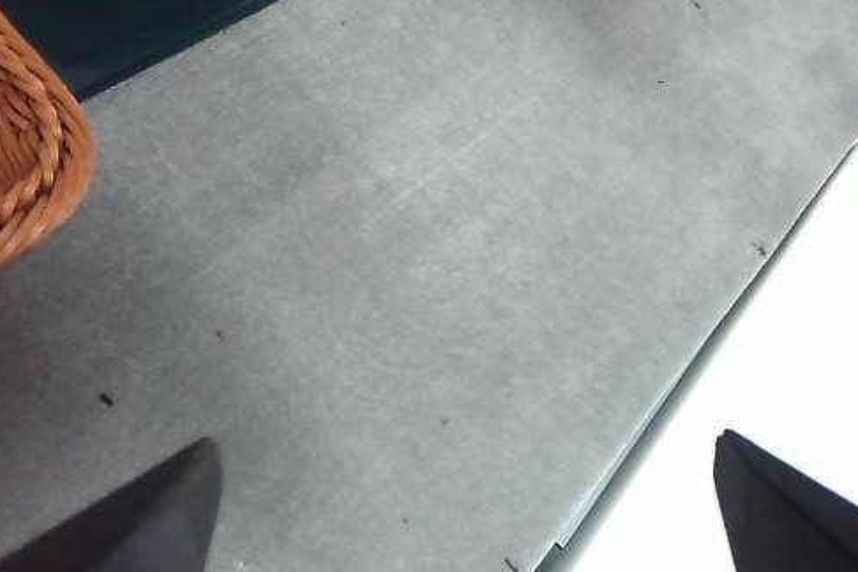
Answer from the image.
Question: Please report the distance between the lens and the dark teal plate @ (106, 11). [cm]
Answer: 32.5

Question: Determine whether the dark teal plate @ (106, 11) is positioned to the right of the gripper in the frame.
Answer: no

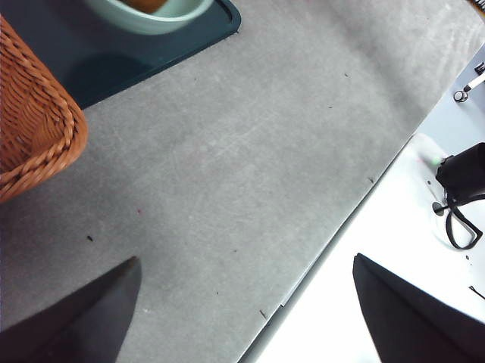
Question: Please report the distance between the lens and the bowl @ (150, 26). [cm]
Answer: 28.3

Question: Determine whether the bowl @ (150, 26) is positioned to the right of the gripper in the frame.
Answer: no

